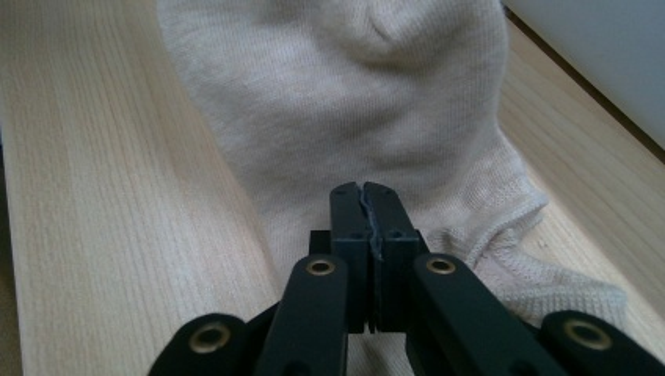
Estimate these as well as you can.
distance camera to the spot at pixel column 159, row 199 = 12 cm.
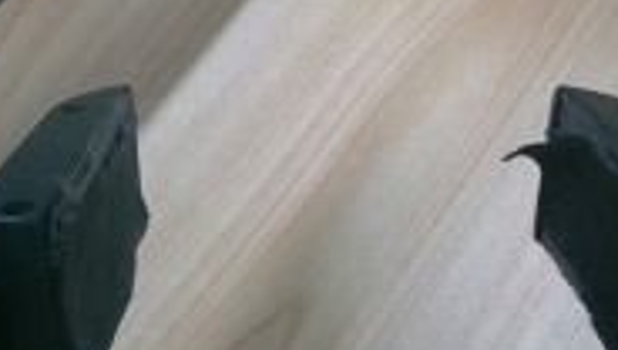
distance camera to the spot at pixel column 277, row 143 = 16 cm.
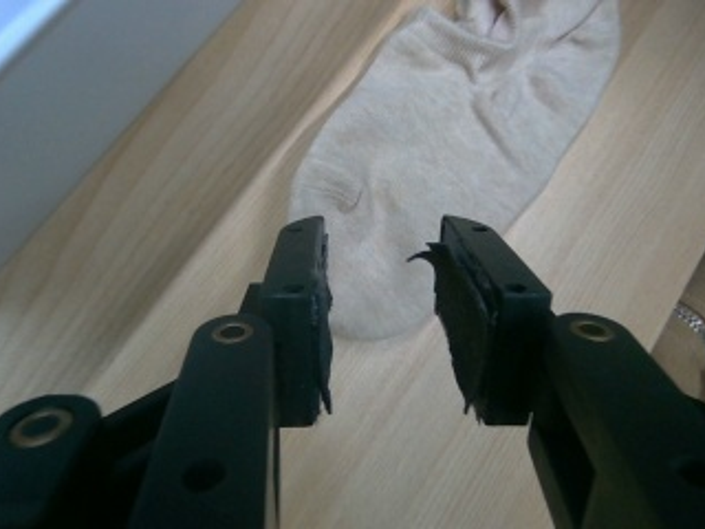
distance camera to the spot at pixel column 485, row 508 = 18 cm.
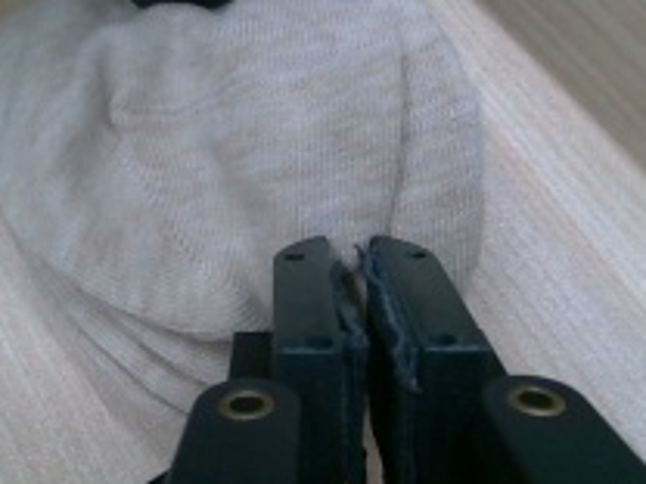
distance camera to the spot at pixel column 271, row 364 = 7 cm.
